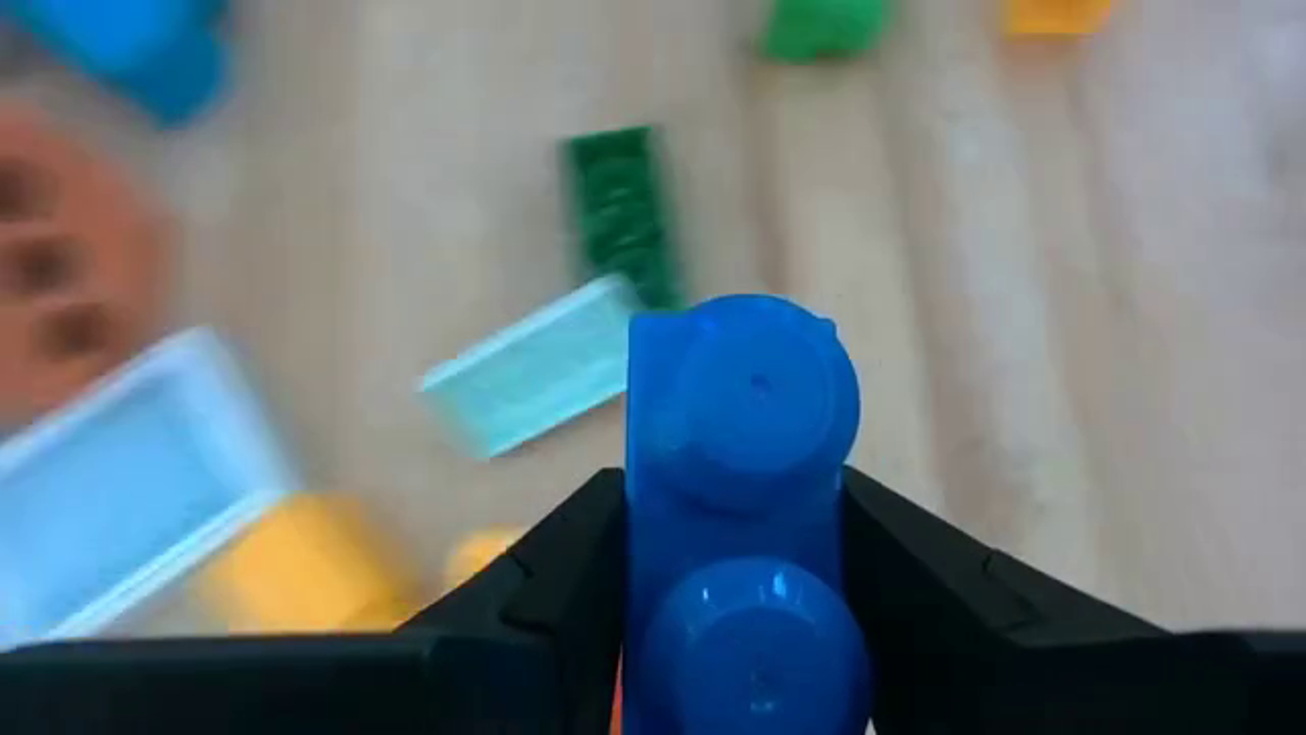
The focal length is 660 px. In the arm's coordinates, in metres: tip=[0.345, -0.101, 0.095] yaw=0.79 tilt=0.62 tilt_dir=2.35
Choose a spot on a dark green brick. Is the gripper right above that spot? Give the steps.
Dark green brick: pixel (609, 160)
Where the gripper would land: (719, 489)
Offset right in the image ≈ -0.025 m
Offset up in the image ≈ 0.109 m
Image right, in the arm's axes = (cos(yaw), sin(yaw)) = (cos(0.79), sin(0.79)) = (0.704, 0.710)
Image up, in the arm's axes = (-sin(yaw), cos(yaw)) = (-0.710, 0.704)
Move = offset right * image right + offset up * image up = -0.025 * (0.704, 0.710) + 0.109 * (-0.710, 0.704) = (-0.095, 0.059) m
Target = tip + move = (0.345, -0.101) + (-0.095, 0.059) = (0.250, -0.042) m
Distance to move = sqrt((-0.095)^2 + 0.059^2) = 0.112 m
Lined up (within 0.02 m)? 0.112 >= 0.02, so no
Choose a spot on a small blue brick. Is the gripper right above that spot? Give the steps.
Small blue brick: pixel (143, 43)
Where the gripper would land: (719, 489)
Offset right in the image ≈ -0.175 m
Offset up in the image ≈ 0.149 m
Image right, in the arm's axes = (cos(yaw), sin(yaw)) = (cos(0.79), sin(0.79)) = (0.704, 0.710)
Image up, in the arm's axes = (-sin(yaw), cos(yaw)) = (-0.710, 0.704)
Move = offset right * image right + offset up * image up = -0.175 * (0.704, 0.710) + 0.149 * (-0.710, 0.704) = (-0.229, -0.019) m
Target = tip + move = (0.345, -0.101) + (-0.229, -0.019) = (0.116, -0.120) m
Distance to move = sqrt((-0.229)^2 + (-0.019)^2) = 0.230 m
Lined up (within 0.02 m)? 0.230 >= 0.02, so no
